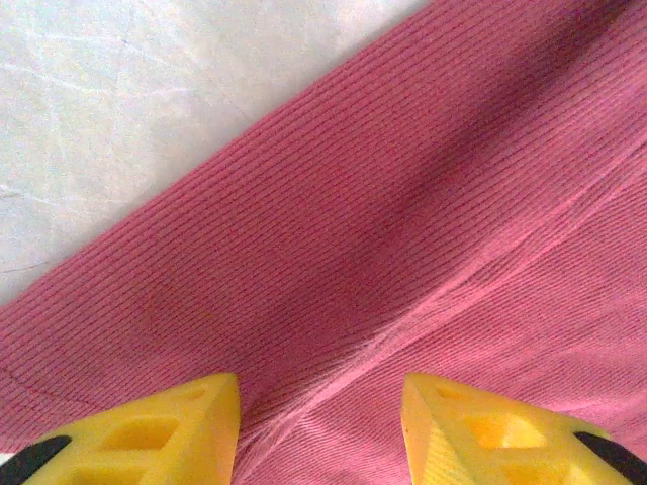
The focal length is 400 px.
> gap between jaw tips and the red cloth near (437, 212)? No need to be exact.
The red cloth sits 5 centimeters from the gripper's fingertips.
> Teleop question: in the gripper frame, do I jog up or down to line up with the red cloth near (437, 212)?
In gripper coordinates, the vertical direction toward the red cloth near (437, 212) is up.
